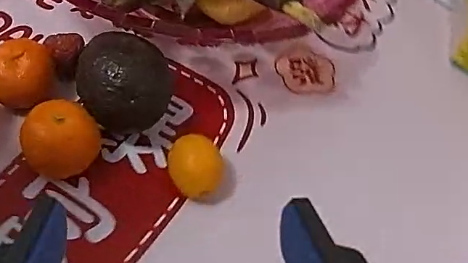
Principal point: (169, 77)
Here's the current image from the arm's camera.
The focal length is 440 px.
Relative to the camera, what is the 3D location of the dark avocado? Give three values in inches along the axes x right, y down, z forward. (-1.1, -0.2, 9.6)
